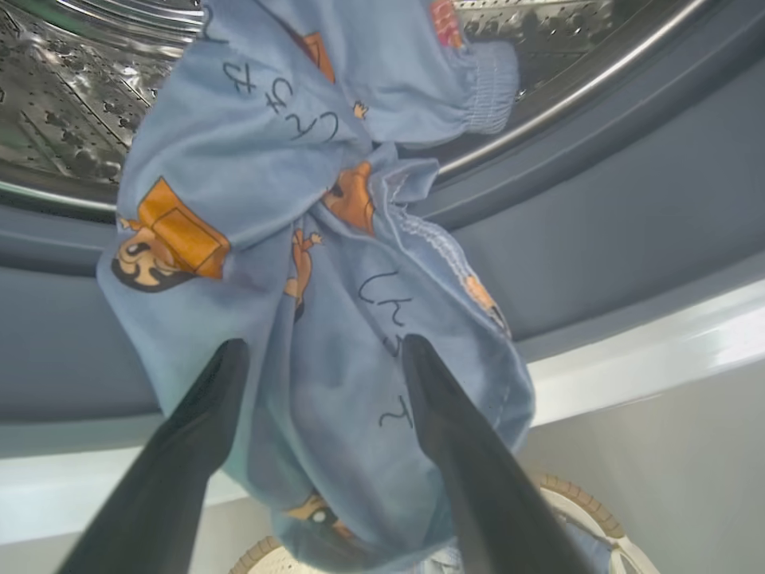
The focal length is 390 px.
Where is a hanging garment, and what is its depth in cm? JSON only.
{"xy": [321, 262], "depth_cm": 11.9}
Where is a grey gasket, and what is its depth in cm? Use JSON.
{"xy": [623, 200], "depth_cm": 12.5}
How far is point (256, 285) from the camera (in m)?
0.112
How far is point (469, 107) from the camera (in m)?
0.145
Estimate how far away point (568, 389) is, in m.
0.181
